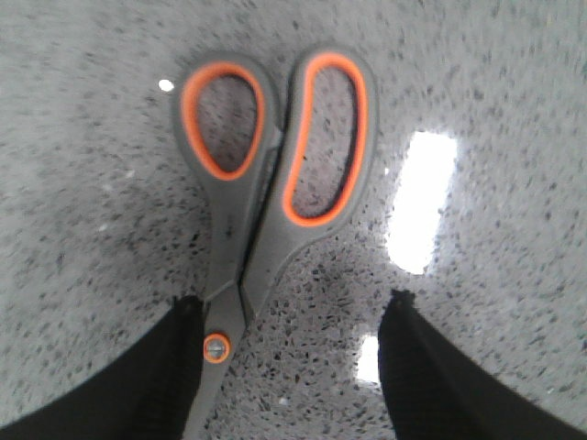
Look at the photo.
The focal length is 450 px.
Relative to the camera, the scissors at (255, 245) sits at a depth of 6.6 inches.
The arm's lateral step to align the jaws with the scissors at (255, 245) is 0.5 inches left.
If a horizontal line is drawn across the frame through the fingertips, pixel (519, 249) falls above it.
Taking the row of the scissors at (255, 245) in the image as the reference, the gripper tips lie below it.
